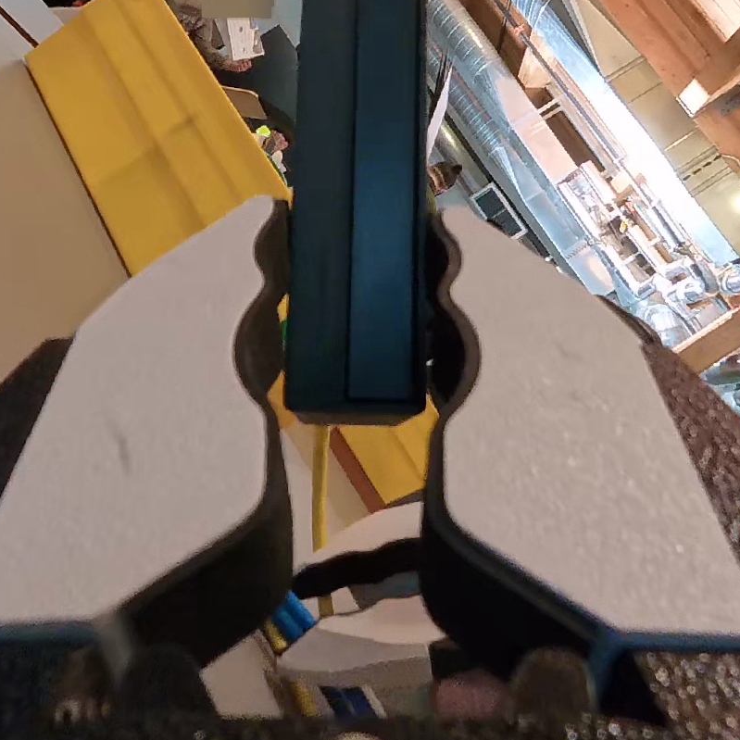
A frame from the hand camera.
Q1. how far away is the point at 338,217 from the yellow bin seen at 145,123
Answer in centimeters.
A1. As the crow flies, the yellow bin seen at 145,123 to the point at 338,217 is 36cm.

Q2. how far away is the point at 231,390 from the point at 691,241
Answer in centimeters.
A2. As the crow flies, the point at 691,241 to the point at 231,390 is 441cm.

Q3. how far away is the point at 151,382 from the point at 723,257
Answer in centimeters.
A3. As the crow flies, the point at 723,257 to the point at 151,382 is 423cm.

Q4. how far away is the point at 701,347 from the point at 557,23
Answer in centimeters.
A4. As the crow flies, the point at 557,23 to the point at 701,347 is 197cm.

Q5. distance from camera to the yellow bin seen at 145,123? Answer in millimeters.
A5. The z-distance from the camera to the yellow bin seen at 145,123 is 437mm.

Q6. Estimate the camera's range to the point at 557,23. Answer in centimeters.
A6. Along the camera's viewing axis, the point at 557,23 is 386cm out.

